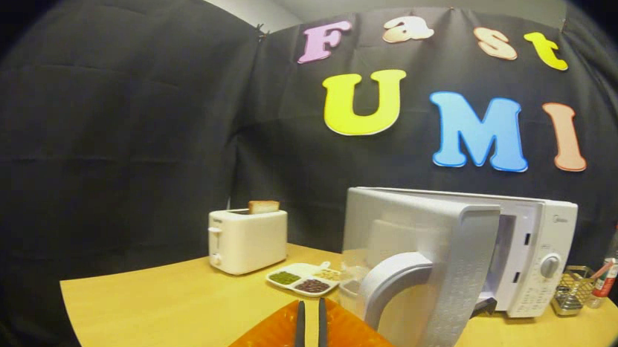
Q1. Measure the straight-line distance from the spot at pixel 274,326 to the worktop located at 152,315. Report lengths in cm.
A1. 36.9 cm

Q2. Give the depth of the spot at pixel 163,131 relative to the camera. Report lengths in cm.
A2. 81.8 cm

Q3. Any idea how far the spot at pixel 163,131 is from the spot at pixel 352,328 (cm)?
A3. 97.2 cm

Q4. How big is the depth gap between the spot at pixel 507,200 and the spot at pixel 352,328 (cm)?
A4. 17.4 cm

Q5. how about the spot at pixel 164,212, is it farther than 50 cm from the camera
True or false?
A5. true

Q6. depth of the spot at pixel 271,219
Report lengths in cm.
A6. 62.7 cm

